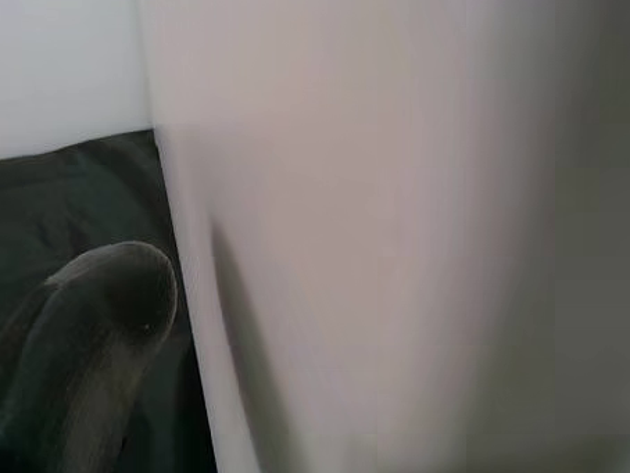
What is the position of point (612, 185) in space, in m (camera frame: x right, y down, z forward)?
(0.024, -0.004, 0.047)

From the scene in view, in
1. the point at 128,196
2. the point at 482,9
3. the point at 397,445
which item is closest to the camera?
the point at 482,9

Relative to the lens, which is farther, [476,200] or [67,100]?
[67,100]

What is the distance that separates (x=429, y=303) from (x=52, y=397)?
1.62 inches

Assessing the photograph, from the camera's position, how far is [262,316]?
10.7cm

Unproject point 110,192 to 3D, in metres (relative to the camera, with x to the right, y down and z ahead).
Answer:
(-0.164, -0.036, 0.446)

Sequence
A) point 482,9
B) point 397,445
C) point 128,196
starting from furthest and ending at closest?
point 128,196 → point 397,445 → point 482,9

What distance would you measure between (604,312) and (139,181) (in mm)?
442

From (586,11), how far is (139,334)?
0.068 meters

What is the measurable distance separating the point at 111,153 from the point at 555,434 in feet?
1.601

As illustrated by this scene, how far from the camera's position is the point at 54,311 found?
6.7cm

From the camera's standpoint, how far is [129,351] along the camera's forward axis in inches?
3.06

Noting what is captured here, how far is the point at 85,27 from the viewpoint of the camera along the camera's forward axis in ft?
1.527

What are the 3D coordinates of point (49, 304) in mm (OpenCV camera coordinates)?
(-32, 8, 68)

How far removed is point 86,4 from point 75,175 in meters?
0.142

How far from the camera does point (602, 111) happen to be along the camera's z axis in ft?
0.145

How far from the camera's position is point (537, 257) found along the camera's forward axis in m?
0.050

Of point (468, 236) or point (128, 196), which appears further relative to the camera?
point (128, 196)

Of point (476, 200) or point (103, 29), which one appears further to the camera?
point (103, 29)

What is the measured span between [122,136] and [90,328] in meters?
0.482

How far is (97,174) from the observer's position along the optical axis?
0.468 metres

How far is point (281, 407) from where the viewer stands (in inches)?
4.16

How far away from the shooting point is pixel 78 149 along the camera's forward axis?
0.497 metres
